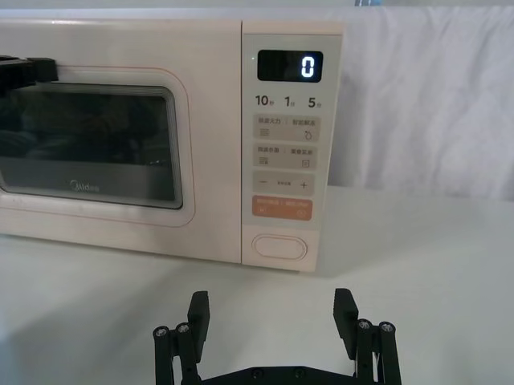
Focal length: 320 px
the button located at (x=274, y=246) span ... 5.6 centimetres
